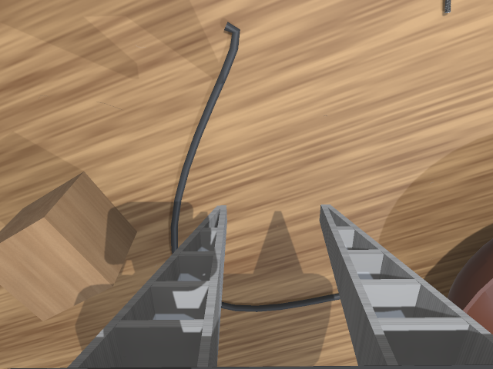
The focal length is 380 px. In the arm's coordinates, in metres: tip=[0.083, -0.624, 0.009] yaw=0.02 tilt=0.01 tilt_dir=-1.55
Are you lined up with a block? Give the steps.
Block: pixel (64, 247)
Going straight down, the gripper lands at: (265, 141)
Error right in the picture ≈ -0.107 m
Error up in the picture ≈ -0.037 m
Picture right, in the arm's axes = (cos(yaw), sin(yaw)) = (cos(0.02), sin(0.02)) = (1.000, 0.020)
Picture up, in the arm's axes = (-sin(yaw), cos(yaw)) = (-0.020, 1.000)
Move = error right × picture right + error up × picture up = -0.107 × (1.000, 0.020) + (-0.037) × (-0.020, 1.000) = (-0.106, -0.039) m
Goal = tip + move = (0.083, -0.624) + (-0.106, -0.039) = (-0.023, -0.663) m
Distance to move = √((-0.106)² + (-0.039)²) = 0.113 m
Lined up (within 0.02 m)? 0.113 ≥ 0.02, so no
